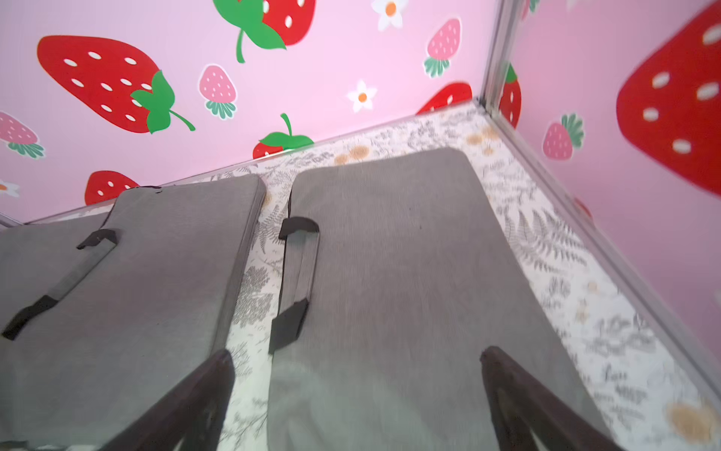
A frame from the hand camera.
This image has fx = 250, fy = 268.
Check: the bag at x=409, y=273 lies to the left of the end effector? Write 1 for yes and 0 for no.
0
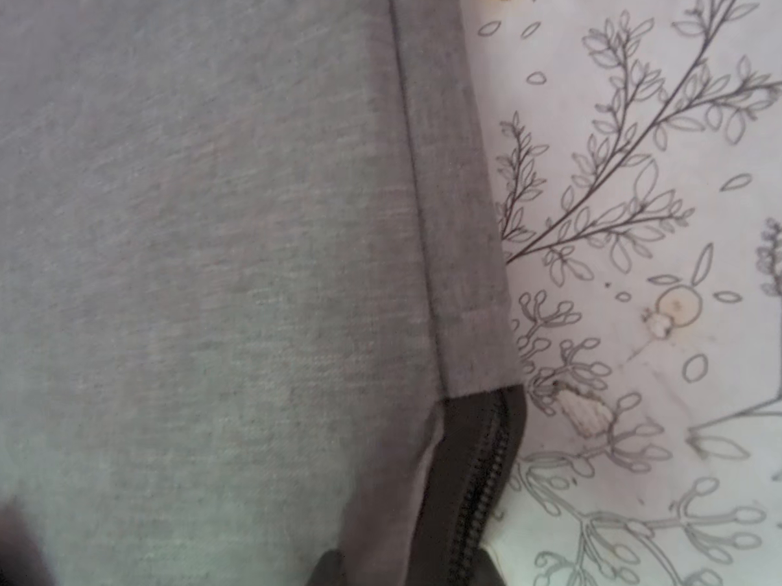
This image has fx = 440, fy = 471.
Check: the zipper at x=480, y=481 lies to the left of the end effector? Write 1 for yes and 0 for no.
0
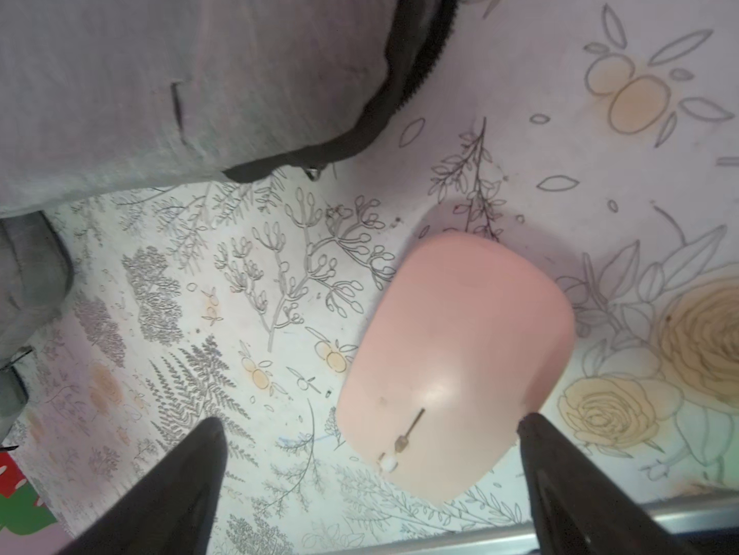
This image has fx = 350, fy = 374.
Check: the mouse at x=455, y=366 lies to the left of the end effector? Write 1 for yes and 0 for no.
0
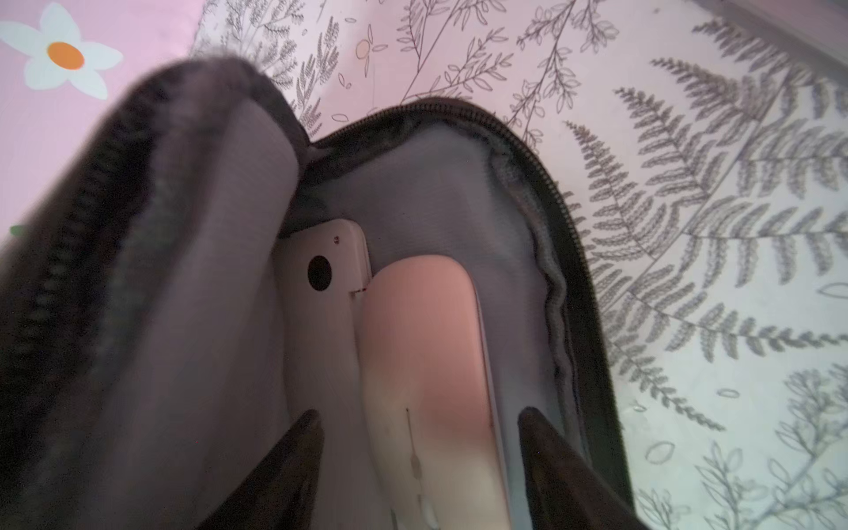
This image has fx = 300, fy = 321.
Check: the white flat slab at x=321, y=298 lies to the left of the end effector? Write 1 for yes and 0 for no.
1
